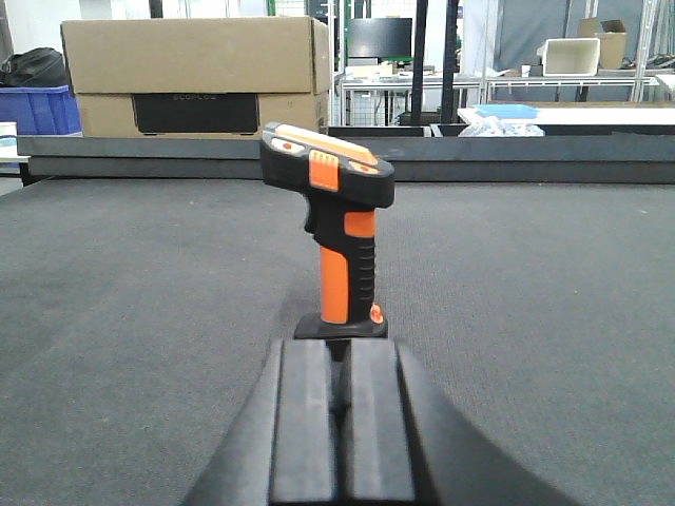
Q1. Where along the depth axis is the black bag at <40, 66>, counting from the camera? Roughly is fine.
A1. 1.78 meters

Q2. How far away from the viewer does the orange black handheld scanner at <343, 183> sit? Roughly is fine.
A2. 0.37 meters

